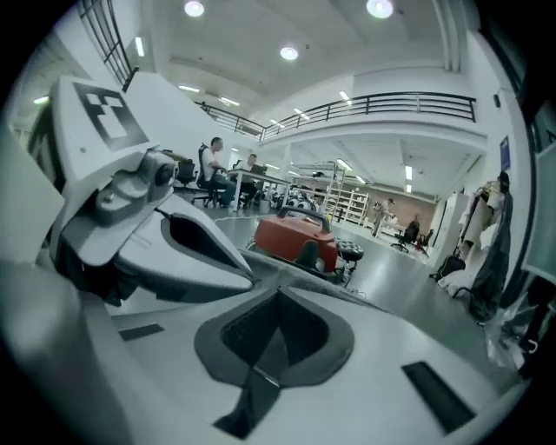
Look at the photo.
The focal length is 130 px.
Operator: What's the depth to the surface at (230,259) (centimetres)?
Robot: ~11.7 cm
